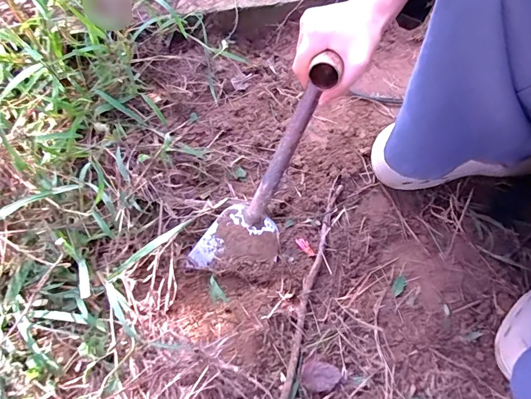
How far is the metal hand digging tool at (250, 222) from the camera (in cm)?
42.4
